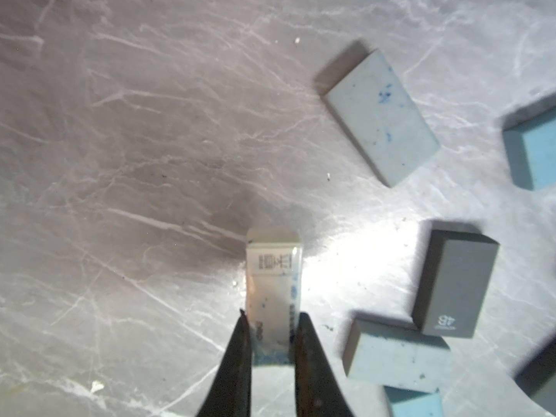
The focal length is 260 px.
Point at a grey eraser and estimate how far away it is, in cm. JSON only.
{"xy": [459, 259], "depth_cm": 11.1}
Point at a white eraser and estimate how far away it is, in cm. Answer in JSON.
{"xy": [392, 356], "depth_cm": 12.0}
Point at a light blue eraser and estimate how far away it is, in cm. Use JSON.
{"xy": [369, 100], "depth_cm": 9.7}
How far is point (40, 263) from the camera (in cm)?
11.9
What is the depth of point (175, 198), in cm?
11.3
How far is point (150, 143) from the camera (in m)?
0.108
